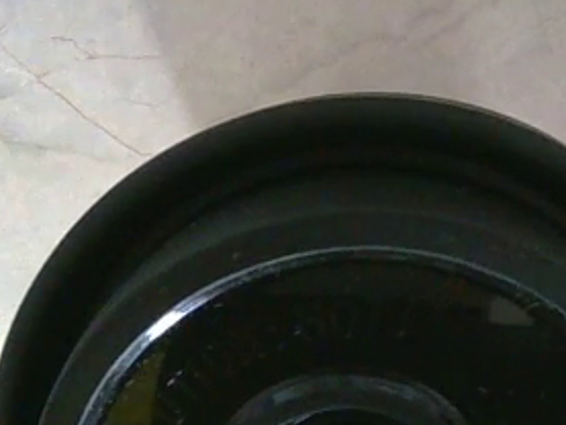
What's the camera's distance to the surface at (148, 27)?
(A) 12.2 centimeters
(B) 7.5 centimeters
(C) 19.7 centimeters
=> C
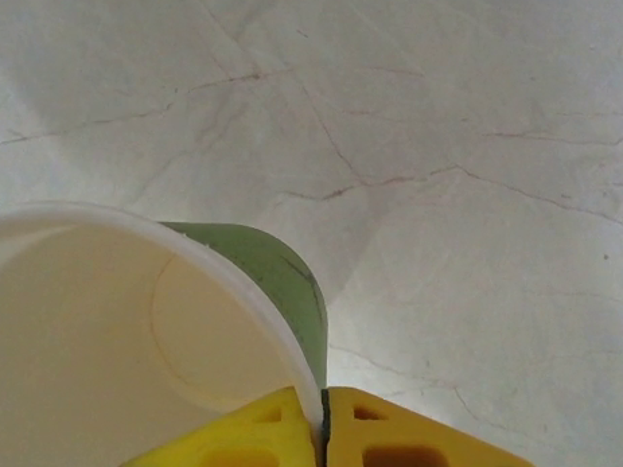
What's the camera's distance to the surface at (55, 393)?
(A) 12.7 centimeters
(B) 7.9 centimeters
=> A
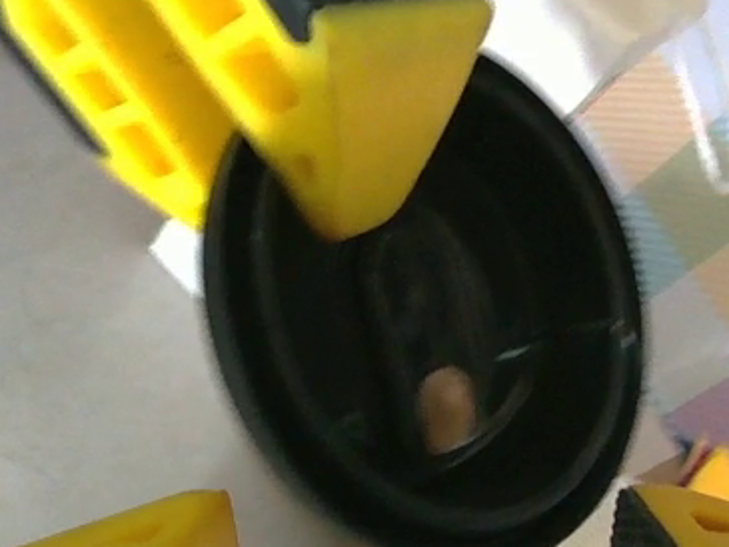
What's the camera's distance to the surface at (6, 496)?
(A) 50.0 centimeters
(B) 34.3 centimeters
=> B
